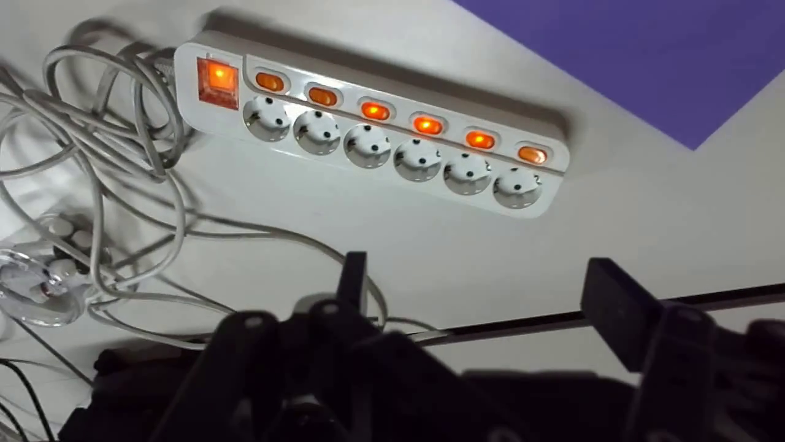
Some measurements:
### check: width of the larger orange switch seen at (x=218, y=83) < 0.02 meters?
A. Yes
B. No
B. No

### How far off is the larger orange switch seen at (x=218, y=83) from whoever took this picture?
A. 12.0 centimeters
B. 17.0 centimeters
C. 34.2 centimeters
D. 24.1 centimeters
C. 34.2 centimeters

